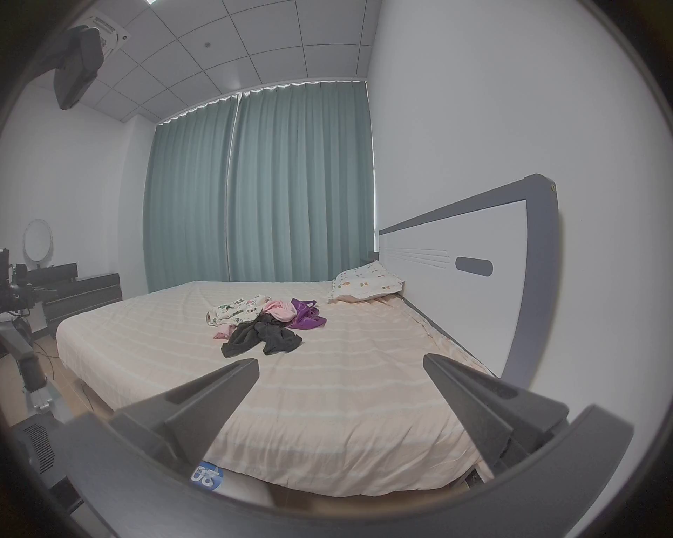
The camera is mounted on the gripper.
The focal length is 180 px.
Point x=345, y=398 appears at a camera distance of 0.341 metres.
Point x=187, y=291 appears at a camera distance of 1.220 metres.
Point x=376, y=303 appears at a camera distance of 0.986 metres.
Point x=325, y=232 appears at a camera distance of 1.963 metres.
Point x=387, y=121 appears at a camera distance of 1.164 metres.
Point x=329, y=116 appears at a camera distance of 1.763 metres.
